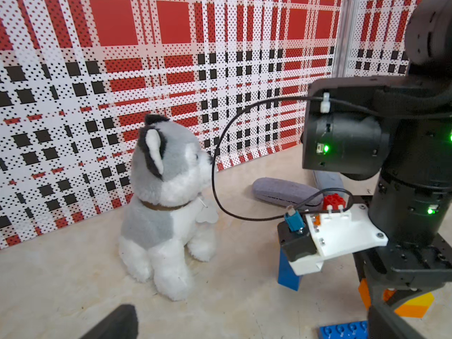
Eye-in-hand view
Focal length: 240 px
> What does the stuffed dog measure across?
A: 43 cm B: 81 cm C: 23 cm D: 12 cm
D
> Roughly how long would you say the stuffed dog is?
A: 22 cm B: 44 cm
A
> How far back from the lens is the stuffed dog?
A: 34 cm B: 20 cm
A
